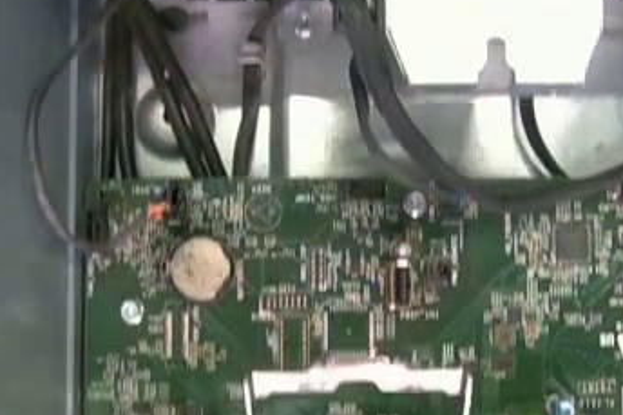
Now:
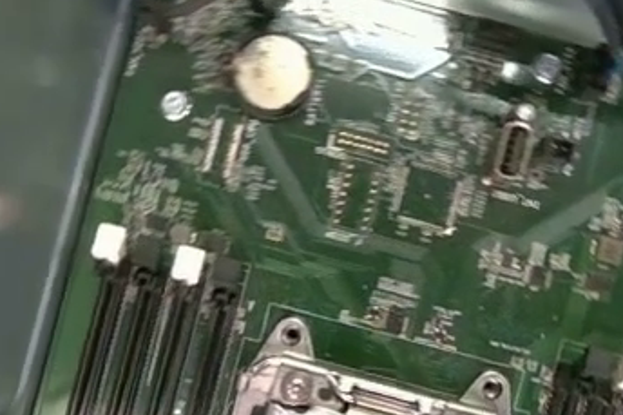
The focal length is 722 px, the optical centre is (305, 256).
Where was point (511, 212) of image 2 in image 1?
[418, 326]
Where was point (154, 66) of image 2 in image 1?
[107, 284]
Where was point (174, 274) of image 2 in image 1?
out of view
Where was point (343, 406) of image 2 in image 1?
out of view
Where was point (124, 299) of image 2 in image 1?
out of view
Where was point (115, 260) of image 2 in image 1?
out of view
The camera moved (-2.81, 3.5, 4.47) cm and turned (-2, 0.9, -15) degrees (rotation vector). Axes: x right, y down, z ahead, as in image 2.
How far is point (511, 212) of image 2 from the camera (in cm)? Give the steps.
Same point in image 1: (418, 326)
Lens distortion: small
With the camera's turn undone = (418, 326) rotated by (2, -0.9, 15) degrees = (388, 326)
Parallax in x = 388 - 511 = -123 px
Pixels from centre = 388 - 305 = 83 px
Depth = (focal length · move right - pixels from centre · move ahead) / parallax = (722 · (-2.81) - 83 · 4.47) / (-123) = (-2028.82 - 371.01) / (-123) = -2399.83 / (-123) = 19.5 cm
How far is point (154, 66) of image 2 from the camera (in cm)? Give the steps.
Same point in image 1: (107, 284)
Lens distortion: small
With the camera's turn undone = (107, 284) rotated by (2, -0.9, 15) degrees = (98, 205)
Parallax in y = 205 - 66 = 139 px
Pixels from centre = 205 - 256 = -51 px
Depth = (focal length · move down - pixels from centre · move ahead) / parallax = (722 · 3.5 - (-51) · 4.47) / 139 = (2527 - (-227.97)) / 139 = 2754.97 / 139 = 19.8 cm
